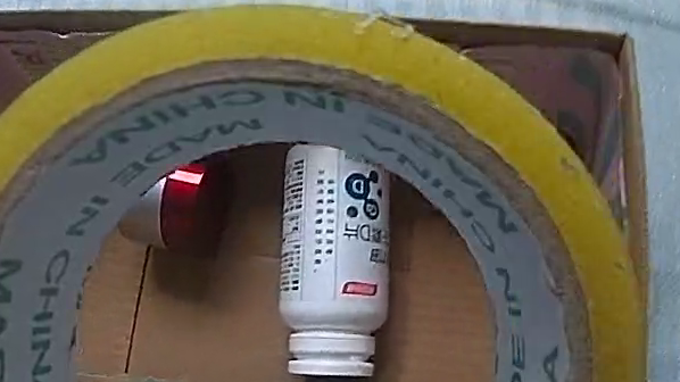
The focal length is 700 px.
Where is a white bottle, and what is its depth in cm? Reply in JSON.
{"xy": [333, 262], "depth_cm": 29.1}
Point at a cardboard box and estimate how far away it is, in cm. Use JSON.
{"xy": [629, 148], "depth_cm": 23.0}
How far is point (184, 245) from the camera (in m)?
0.33
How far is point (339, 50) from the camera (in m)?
0.08
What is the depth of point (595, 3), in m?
0.34
